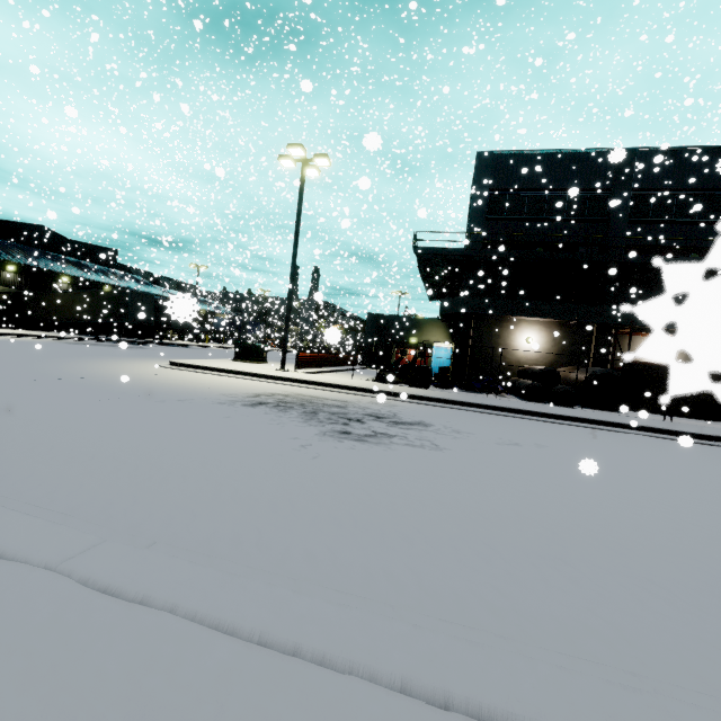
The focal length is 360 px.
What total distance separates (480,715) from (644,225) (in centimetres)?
2719

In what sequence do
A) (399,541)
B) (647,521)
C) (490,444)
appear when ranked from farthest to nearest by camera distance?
1. (490,444)
2. (647,521)
3. (399,541)

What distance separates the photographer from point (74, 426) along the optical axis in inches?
214

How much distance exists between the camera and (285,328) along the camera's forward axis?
16984 mm

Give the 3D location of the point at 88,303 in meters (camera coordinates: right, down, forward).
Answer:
(-22.92, -4.79, 30.38)

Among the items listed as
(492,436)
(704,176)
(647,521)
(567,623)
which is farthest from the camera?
(704,176)

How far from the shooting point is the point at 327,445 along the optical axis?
5934 mm

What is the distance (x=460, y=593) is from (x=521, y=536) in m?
1.26

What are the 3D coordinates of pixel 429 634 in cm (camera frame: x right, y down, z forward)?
(33, 130, 171)

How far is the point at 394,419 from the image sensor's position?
9023 mm

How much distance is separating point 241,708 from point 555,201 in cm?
2697

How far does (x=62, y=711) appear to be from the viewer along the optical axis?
1.24 metres

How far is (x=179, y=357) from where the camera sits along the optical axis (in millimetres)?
21812

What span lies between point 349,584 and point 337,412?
6609mm

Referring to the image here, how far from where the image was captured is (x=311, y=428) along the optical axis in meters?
7.05

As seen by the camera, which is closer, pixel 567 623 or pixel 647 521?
pixel 567 623

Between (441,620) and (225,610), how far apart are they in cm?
124

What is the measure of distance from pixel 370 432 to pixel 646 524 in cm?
445

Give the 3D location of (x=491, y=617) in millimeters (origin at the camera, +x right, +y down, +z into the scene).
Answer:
(840, 1647, 2307)

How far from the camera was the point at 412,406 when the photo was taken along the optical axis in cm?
1188

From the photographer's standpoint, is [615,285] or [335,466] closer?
[335,466]

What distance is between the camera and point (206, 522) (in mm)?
3078

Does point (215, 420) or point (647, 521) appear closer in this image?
point (647, 521)
